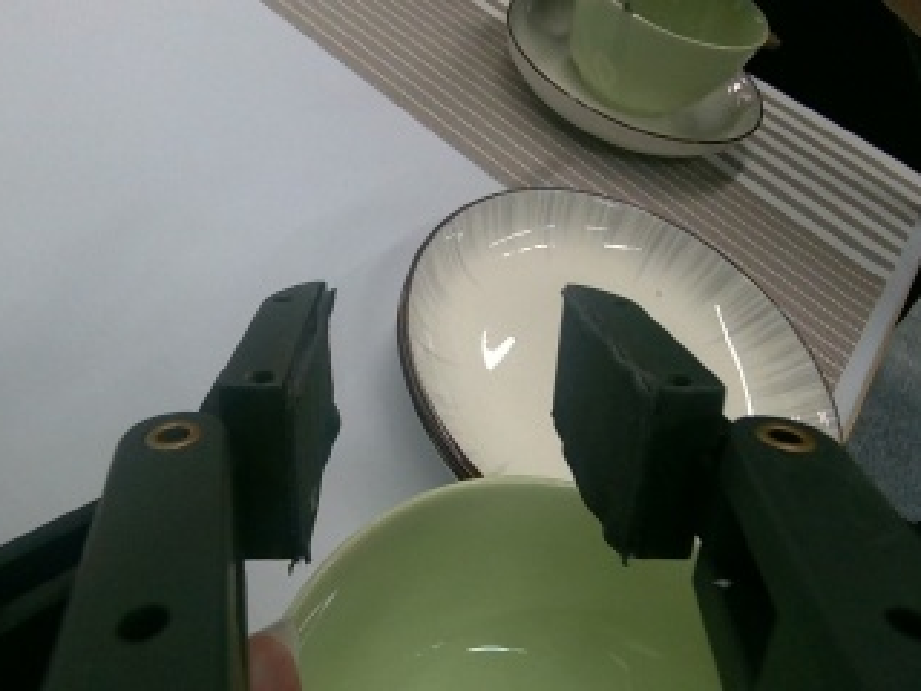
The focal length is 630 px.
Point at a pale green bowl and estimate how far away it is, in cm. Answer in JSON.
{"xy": [657, 50], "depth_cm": 35.5}
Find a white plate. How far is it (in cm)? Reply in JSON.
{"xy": [686, 133], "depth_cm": 40.2}
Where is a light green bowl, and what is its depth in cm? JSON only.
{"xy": [479, 597], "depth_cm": 15.4}
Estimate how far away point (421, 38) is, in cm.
42.0
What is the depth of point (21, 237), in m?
0.258
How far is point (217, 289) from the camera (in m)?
0.265
